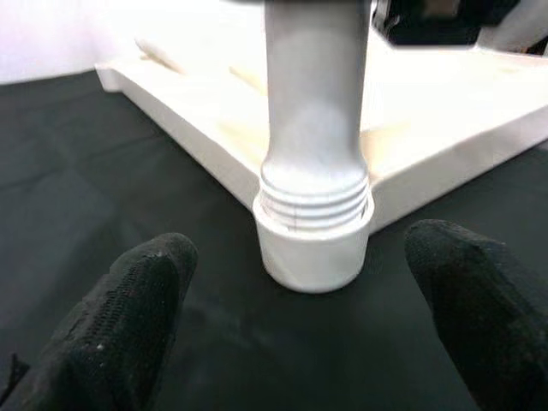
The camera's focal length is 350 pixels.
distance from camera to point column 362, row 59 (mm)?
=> 117
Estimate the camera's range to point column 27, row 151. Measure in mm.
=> 344
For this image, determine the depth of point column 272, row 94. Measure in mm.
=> 128
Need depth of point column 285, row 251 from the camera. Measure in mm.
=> 154
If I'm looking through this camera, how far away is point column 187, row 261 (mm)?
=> 96
